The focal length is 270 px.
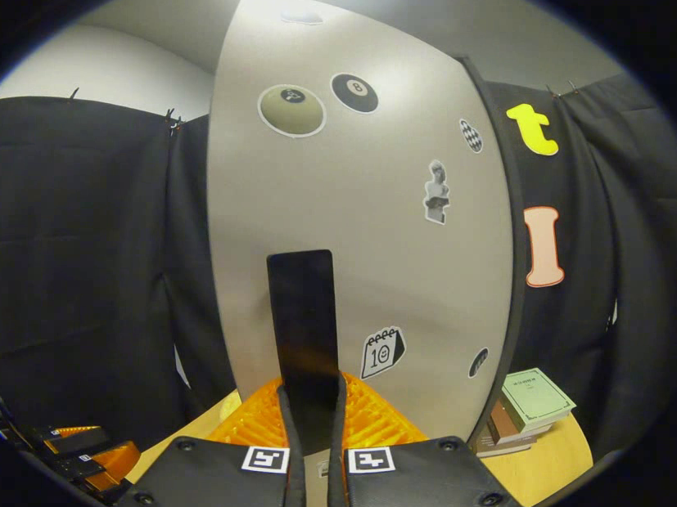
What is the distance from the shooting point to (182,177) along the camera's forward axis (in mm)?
874

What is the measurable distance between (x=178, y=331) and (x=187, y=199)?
0.626 m

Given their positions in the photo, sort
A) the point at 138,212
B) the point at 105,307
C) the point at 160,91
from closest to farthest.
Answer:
the point at 105,307 < the point at 138,212 < the point at 160,91

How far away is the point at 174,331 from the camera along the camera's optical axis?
91.1 centimetres

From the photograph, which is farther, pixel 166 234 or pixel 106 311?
pixel 166 234

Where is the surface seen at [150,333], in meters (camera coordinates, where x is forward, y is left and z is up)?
(0.807, 0.754, -0.358)

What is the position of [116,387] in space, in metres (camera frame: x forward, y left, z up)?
(0.611, 0.861, -0.587)

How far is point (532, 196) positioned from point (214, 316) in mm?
1290

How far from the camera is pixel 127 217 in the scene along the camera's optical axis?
762 millimetres

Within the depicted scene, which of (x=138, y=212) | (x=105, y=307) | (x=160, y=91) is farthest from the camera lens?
(x=160, y=91)

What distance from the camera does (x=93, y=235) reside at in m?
0.653

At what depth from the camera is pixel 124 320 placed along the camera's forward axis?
72.9 centimetres

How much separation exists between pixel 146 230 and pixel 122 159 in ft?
1.195

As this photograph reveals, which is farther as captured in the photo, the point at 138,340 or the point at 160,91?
the point at 160,91

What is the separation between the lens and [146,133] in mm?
790

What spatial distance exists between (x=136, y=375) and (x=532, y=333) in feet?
5.124

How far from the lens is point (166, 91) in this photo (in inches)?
39.78

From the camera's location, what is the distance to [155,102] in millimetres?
930

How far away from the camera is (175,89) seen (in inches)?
42.65

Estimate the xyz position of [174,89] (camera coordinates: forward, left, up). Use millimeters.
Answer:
(1075, 975, 1192)

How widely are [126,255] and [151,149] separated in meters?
0.523

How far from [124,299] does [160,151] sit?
717mm

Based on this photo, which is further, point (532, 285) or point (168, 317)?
point (168, 317)
